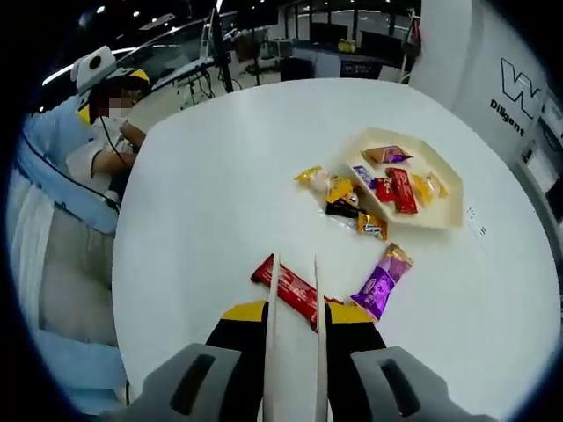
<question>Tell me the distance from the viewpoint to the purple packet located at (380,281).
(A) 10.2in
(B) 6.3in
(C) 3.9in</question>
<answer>B</answer>
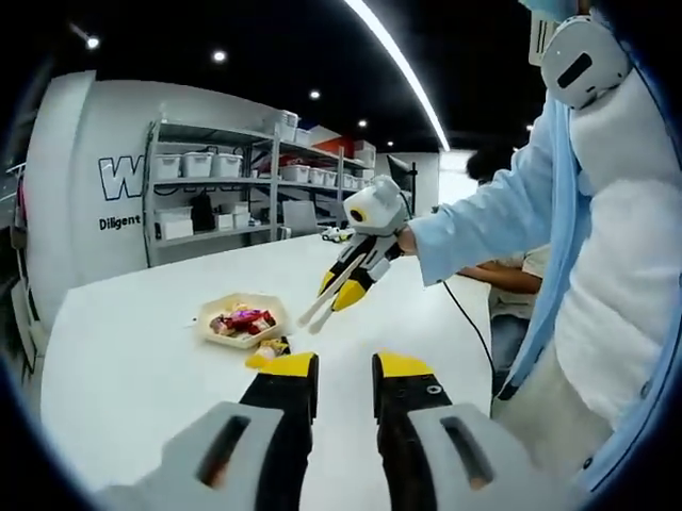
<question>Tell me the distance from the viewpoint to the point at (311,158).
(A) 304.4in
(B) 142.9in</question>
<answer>B</answer>
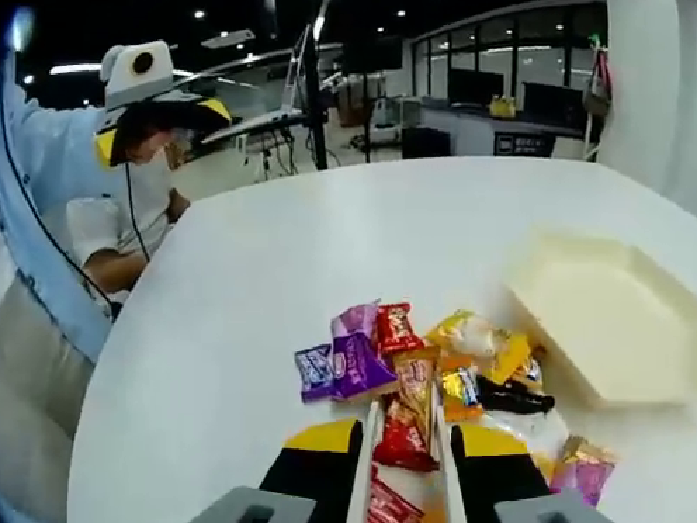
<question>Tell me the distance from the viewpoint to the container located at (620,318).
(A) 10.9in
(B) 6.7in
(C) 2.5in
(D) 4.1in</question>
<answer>B</answer>
